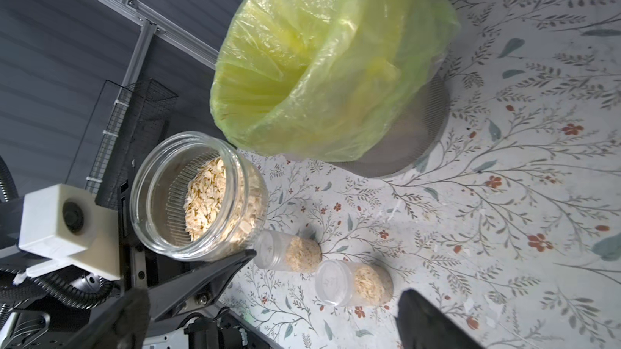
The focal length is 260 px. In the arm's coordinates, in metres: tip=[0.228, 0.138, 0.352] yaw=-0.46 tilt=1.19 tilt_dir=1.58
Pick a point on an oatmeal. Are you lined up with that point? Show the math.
Oatmeal: at (206, 202)
Where the gripper would land if lowered straight down: (500, 311)
Error right in the picture ≈ -0.088 m
Error up in the picture ≈ 0.063 m
Picture right, in the arm's axes = (cos(yaw), sin(yaw)) = (cos(-0.46), sin(-0.46)) = (0.896, -0.444)
Picture up, in the arm's axes = (-sin(yaw), cos(yaw)) = (0.444, 0.896)
Move = error right × picture right + error up × picture up = -0.088 × (0.896, -0.444) + 0.063 × (0.444, 0.896) = (-0.051, 0.096) m
Target = tip + move = (0.228, 0.138) + (-0.051, 0.096) = (0.177, 0.234) m
Length of the move = √((-0.051)² + 0.096²) = 0.109 m
Lined up (within 0.02 m)? 0.109 ≥ 0.02, so no
